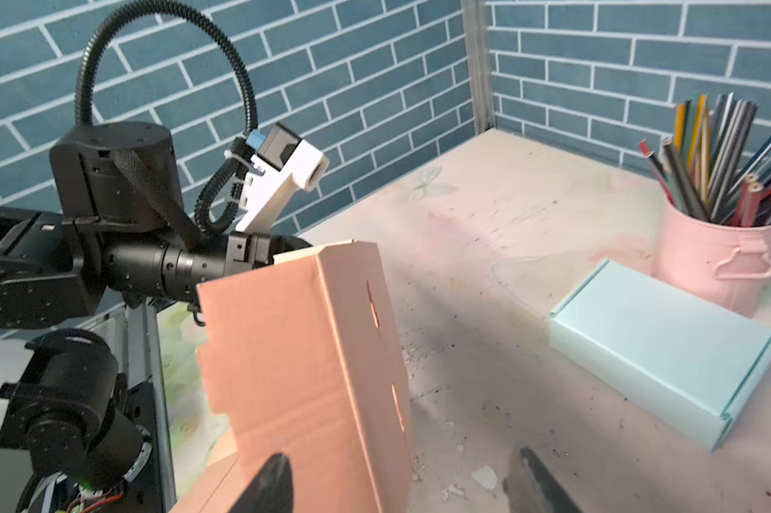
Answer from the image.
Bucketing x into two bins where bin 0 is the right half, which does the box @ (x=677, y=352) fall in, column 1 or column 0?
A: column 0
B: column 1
A
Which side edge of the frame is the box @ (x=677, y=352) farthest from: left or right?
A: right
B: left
B
